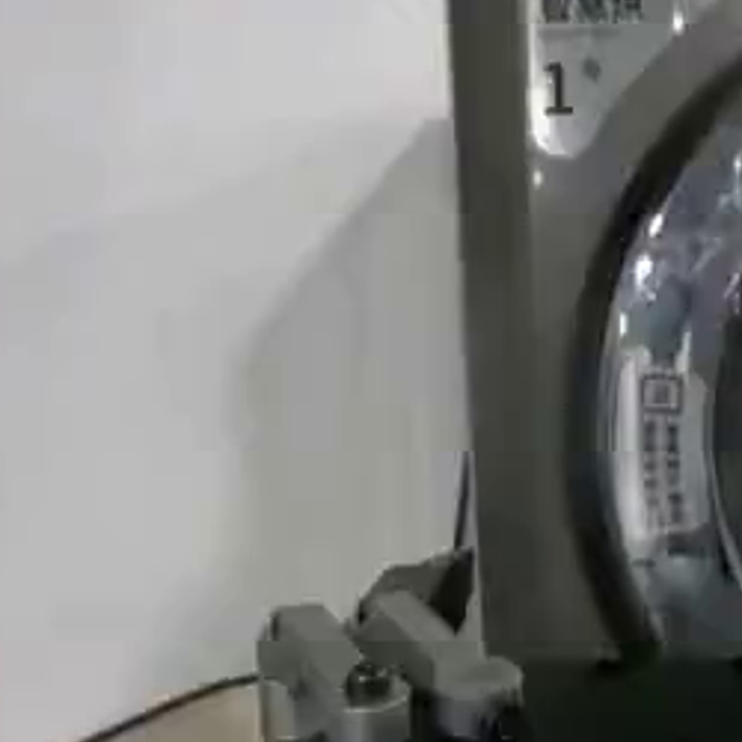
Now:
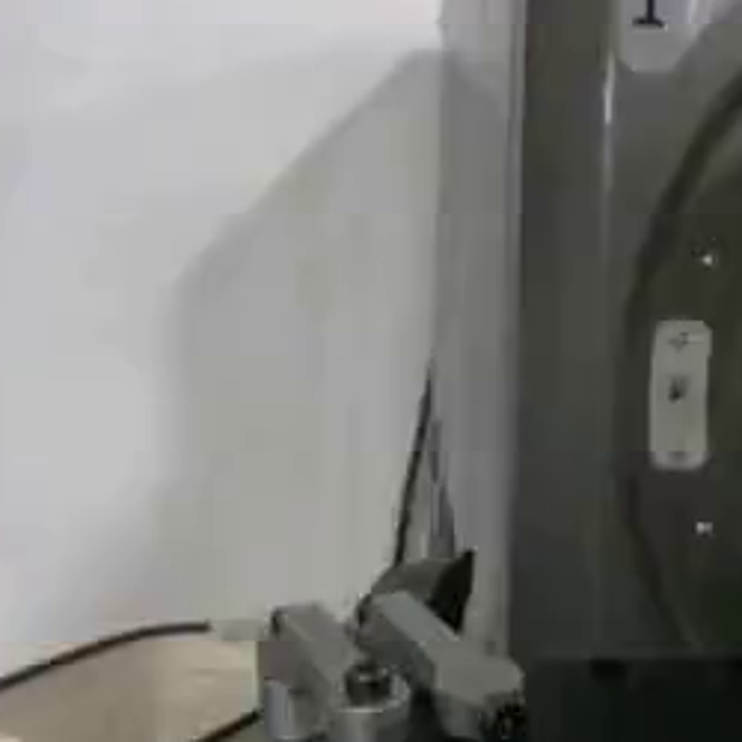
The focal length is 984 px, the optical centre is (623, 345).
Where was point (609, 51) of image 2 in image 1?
[528, 140]
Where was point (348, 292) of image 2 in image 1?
[386, 353]
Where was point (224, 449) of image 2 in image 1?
[285, 508]
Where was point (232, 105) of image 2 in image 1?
[266, 192]
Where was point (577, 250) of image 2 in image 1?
[515, 322]
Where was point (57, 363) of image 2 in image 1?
[132, 443]
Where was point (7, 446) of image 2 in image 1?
[95, 522]
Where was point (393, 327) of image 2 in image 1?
[430, 382]
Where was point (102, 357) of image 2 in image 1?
[170, 434]
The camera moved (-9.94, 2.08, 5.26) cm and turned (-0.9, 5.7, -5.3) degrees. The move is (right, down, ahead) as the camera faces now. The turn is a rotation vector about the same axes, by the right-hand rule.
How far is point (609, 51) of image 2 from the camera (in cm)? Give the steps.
In image 1: (528, 140)
Lens distortion: small
Corrected for the turn = (528, 140) rotated by (0.9, -5.7, 5.3) degrees = (448, 108)
Shift in x = 448 - 609 = -161 px
Pixels from centre = 448 - 623 = -175 px
Depth = (focal length * move right - pixels from centre * move ahead) / shift = (984 * (-9.94) - (-175) * 5.26) / (-161) = (-9780.96 - (-920.5)) / (-161) = -8860.46 / (-161) = 55.0 cm
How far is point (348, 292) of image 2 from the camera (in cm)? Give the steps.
In image 1: (386, 353)
Lens distortion: small
Corrected for the turn = (386, 353) rotated by (0.9, -5.7, 5.3) degrees = (281, 310)
Shift in x = 281 - 348 = -67 px
Pixels from centre = 281 - 623 = -342 px
Depth = (focal length * move right - pixels from centre * move ahead) / shift = (984 * (-9.94) - (-342) * 5.26) / (-67) = (-9780.96 - (-1798.92)) / (-67) = -7982.04 / (-67) = 119.1 cm
